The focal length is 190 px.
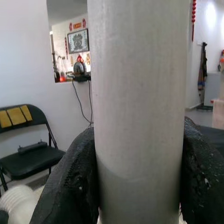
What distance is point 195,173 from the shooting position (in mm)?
60

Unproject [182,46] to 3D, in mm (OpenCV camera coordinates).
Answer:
(23, -21, 60)

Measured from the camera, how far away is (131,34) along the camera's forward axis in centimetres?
5.6

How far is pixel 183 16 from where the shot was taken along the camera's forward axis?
5.8 centimetres

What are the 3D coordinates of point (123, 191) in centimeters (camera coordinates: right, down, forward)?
(0.4, 2.7, 6.5)

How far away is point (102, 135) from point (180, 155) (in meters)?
0.03

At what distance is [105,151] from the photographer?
2.57 inches

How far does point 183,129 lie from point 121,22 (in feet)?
0.14

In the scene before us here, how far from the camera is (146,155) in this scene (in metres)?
0.06

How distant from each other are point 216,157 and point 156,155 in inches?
0.81

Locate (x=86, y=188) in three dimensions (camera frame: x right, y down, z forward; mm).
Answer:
(-8, 25, 61)

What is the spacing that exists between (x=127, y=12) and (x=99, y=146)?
0.04 meters

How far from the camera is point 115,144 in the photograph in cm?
6.2

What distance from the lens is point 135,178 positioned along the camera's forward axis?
62mm

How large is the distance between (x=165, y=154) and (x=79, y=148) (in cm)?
3.1

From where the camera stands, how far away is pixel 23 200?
288 mm

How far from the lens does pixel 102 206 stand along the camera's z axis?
0.07m

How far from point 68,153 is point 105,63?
0.115 ft
